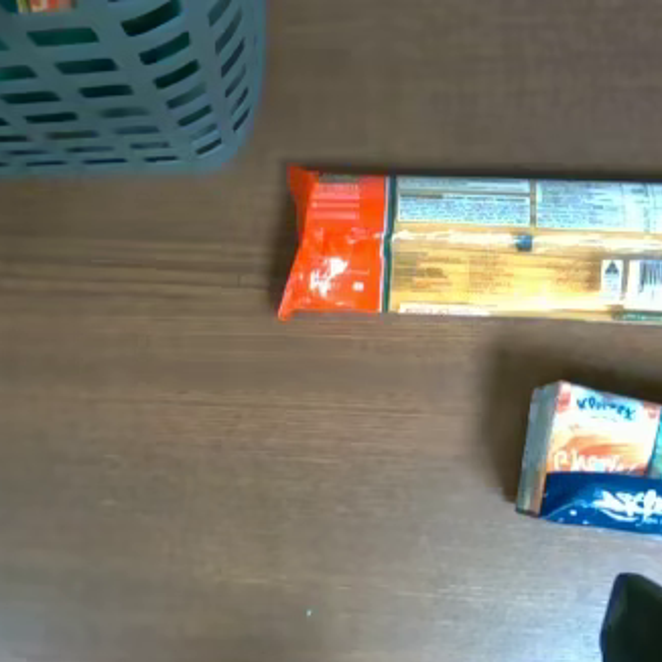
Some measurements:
how far away is the multicoloured tissue pack near <636, 468> from the camera in this shot
I need it in inches.
That's 12.8 inches.
How much lateral travel brings the tool tip in line with the multicoloured tissue pack near <636, 468>? I need it in inches.
For the multicoloured tissue pack near <636, 468>: 6.9 inches right.
